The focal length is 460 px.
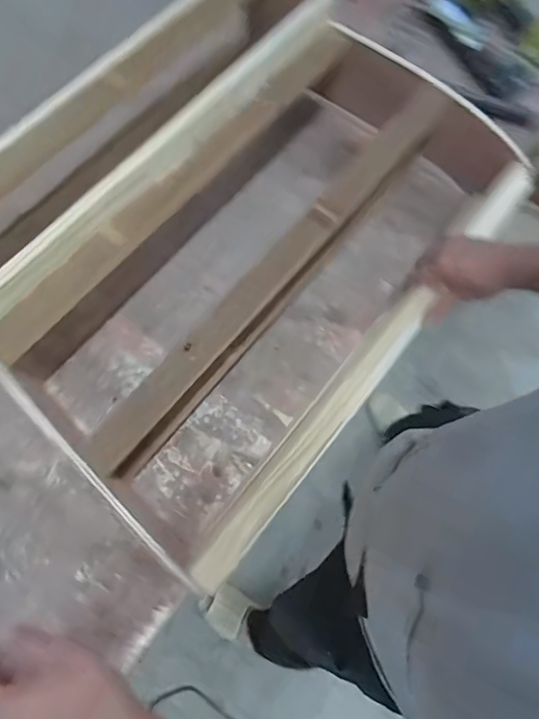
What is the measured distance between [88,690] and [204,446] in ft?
1.004

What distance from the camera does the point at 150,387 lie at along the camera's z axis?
0.531m

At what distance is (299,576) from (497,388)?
0.808m

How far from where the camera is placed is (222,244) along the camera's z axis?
2.299 feet

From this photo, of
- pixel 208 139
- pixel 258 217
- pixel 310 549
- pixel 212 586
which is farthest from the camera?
pixel 310 549

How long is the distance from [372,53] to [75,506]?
30.48 inches

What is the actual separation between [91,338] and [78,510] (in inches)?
9.41

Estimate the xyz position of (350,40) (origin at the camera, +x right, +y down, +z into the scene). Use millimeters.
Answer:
(122, -491, 683)

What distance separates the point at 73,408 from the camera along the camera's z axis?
648 mm

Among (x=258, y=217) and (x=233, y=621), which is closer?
(x=258, y=217)

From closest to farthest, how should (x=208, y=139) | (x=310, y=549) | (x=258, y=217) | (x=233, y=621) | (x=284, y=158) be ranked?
(x=208, y=139) < (x=258, y=217) < (x=284, y=158) < (x=233, y=621) < (x=310, y=549)

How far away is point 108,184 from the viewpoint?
21.95 inches

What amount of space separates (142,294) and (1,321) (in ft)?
0.706

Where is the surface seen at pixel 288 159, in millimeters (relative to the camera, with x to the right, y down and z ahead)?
(31, -346, 774)

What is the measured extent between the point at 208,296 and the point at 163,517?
12.79 inches

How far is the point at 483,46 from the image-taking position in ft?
2.711

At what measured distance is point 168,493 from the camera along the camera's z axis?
627 millimetres

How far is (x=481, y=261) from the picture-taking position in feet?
1.805

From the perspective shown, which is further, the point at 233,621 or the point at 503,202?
the point at 233,621

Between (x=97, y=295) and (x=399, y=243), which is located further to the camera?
(x=399, y=243)

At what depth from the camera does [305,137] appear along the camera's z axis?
769 millimetres

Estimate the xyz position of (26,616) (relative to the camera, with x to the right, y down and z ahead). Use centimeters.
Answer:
(-31.1, 32.3, 59.1)

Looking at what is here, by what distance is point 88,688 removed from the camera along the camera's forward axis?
0.396m
